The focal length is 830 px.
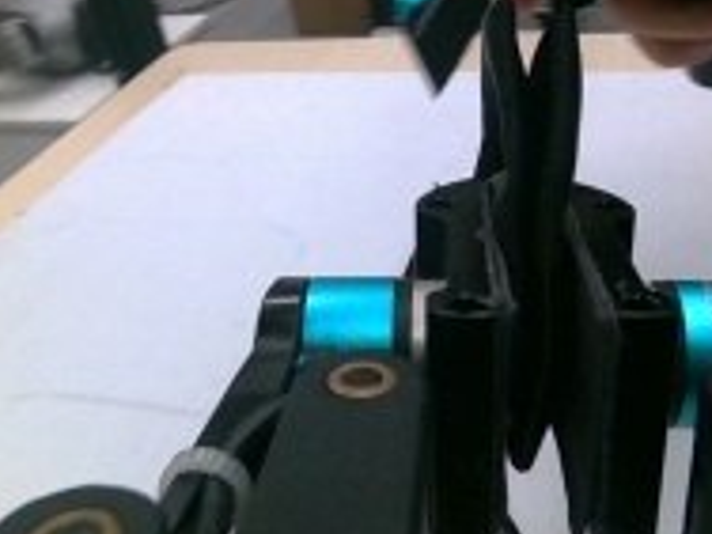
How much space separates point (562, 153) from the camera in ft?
0.310

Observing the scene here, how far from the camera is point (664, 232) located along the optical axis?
0.388m

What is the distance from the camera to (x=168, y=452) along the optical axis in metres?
0.341

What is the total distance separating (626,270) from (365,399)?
3.5 cm

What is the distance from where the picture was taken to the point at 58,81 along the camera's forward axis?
2.421 meters

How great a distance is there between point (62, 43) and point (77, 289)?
2.113m

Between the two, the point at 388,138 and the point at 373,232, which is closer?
the point at 373,232

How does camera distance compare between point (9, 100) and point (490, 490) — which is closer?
point (490, 490)

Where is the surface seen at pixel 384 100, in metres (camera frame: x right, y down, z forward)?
(0.020, -0.114, 0.558)

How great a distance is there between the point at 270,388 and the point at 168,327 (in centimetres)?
33.4

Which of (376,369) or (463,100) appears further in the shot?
(463,100)

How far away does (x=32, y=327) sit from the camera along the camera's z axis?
426mm

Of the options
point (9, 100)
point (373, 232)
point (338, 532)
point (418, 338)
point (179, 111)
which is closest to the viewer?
point (338, 532)

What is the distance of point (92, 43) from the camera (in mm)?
2408

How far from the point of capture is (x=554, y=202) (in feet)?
0.313

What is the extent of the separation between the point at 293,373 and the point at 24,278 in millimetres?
414

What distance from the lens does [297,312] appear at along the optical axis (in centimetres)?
8.9

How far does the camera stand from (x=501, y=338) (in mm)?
82

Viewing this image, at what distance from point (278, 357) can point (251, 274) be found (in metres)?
0.344

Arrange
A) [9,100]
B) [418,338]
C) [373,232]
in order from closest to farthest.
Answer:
1. [418,338]
2. [373,232]
3. [9,100]

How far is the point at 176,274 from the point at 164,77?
32.1cm

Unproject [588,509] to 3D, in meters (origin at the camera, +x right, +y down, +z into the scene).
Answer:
(0.025, 0.025, 0.086)

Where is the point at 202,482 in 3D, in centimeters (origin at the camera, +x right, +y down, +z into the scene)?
(-1.2, 1.7, 6.7)
